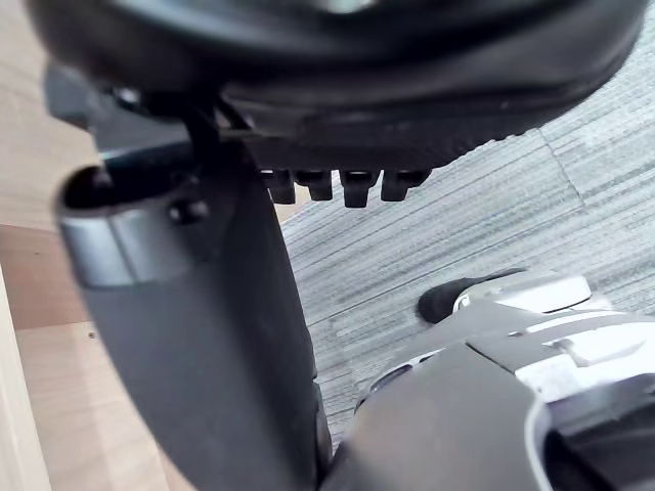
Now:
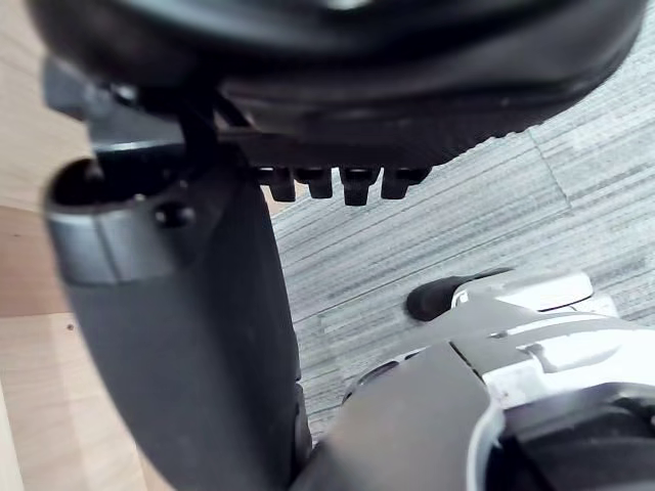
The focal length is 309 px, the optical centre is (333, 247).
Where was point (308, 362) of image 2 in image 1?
[321, 366]
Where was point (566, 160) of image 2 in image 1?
[578, 156]
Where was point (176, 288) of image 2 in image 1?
moved
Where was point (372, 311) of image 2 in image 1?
[383, 314]
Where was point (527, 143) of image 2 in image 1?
[537, 141]
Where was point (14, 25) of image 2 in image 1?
[24, 61]
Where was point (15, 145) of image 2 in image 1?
[33, 173]
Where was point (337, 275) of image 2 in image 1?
[347, 279]
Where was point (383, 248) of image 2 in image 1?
[392, 251]
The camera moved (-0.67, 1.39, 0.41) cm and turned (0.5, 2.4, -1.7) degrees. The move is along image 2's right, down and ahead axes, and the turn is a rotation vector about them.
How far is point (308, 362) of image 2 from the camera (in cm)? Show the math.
In image 1: (321, 366)
Lens distortion: small
Corrected for the turn = (321, 366) rotated by (-0.5, -2.4, 1.7) degrees = (304, 369)
Parallax in y = 369 - 362 = 7 px, too small to triangulate
Estimated depth ≈ 62.7 cm
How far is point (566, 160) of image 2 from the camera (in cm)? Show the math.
In image 1: (578, 156)
Lens distortion: small
Corrected for the turn = (578, 156) rotated by (-0.5, -2.4, 1.7) degrees = (559, 169)
Parallax in y = 169 - 160 = 9 px, too small to triangulate
Estimated depth ≈ 51.7 cm
